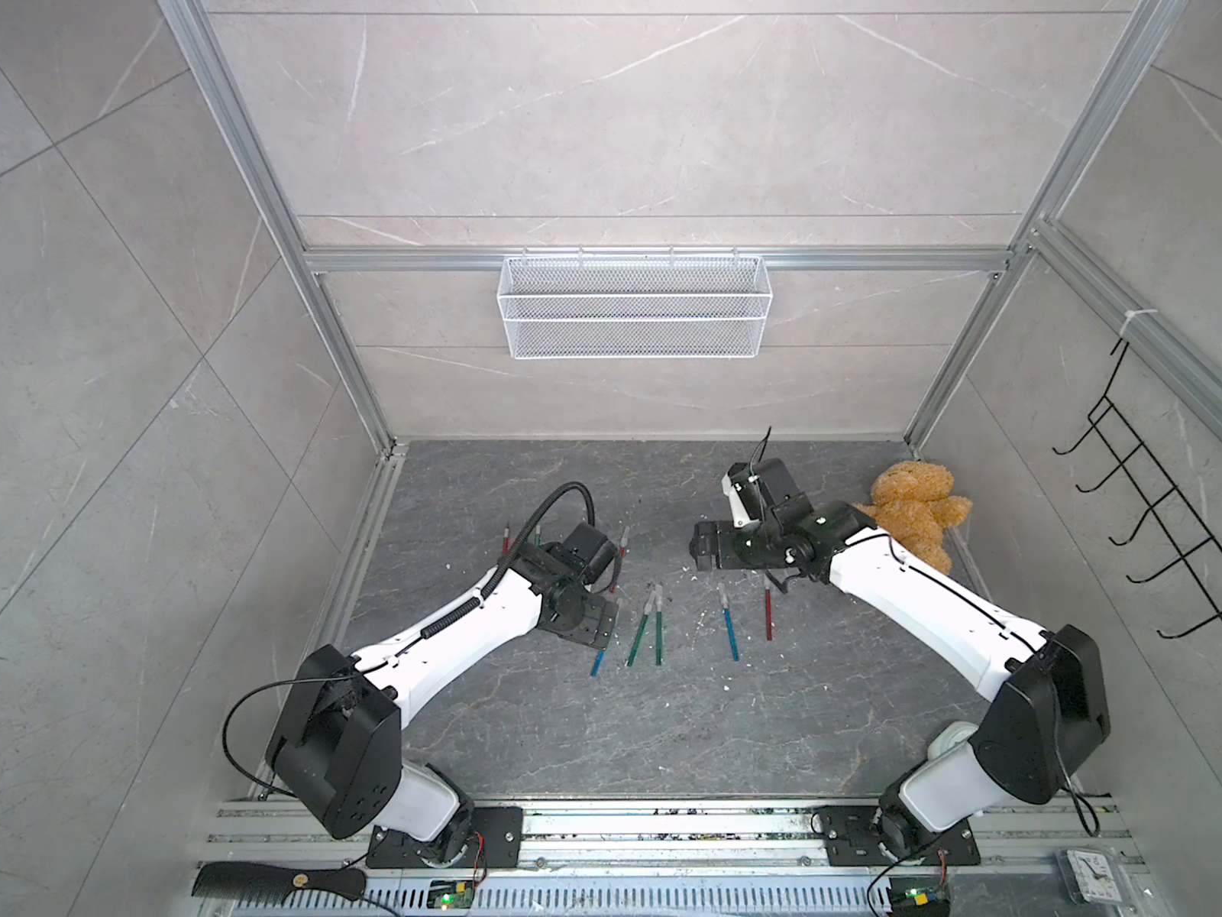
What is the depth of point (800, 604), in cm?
97.9
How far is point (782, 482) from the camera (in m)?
0.646
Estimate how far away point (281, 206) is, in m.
0.858
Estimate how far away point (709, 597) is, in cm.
98.9
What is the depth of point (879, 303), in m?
1.024
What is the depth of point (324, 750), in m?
0.447
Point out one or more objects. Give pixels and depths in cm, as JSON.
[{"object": "blue carving knife", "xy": [721, 587], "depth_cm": 99.7}, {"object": "white wire mesh basket", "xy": [562, 313], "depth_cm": 89.9}, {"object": "aluminium mounting rail", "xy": [574, 858], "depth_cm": 74.3}, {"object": "green carving knife", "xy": [636, 641], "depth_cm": 93.5}, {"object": "green carving knife", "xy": [660, 617], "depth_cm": 96.5}]
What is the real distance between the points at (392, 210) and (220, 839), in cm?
95.1
